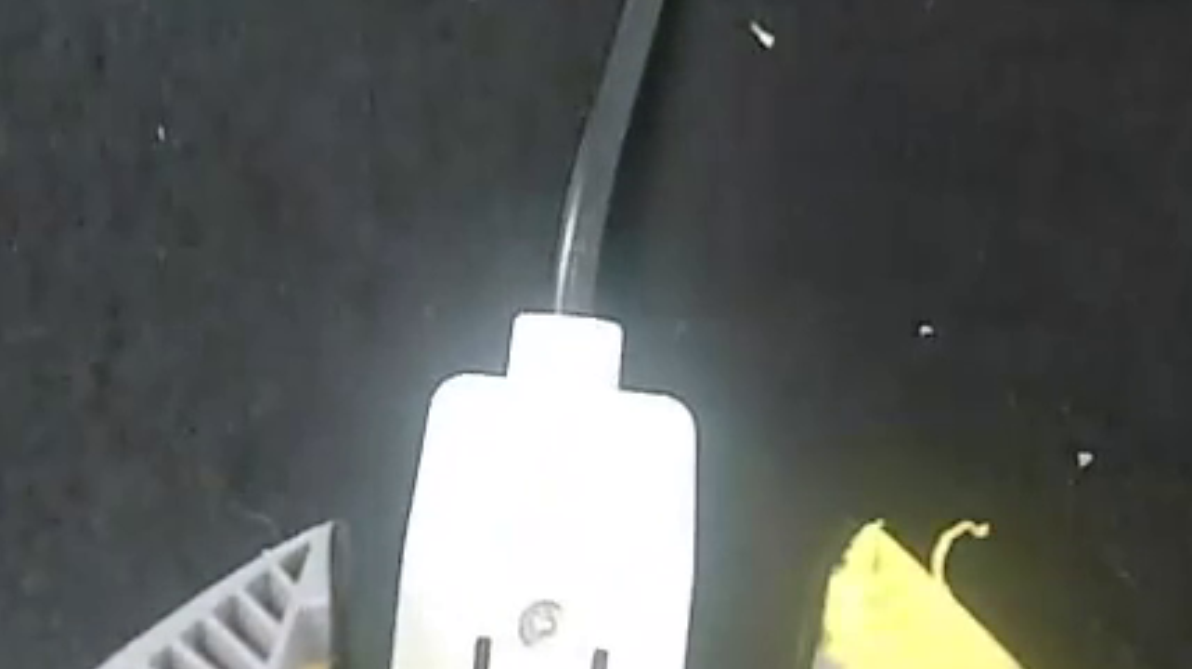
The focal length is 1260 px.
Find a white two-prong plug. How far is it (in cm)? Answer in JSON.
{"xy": [547, 558], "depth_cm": 12.3}
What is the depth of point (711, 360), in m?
0.149
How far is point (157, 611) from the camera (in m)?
0.144
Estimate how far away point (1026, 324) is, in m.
0.150
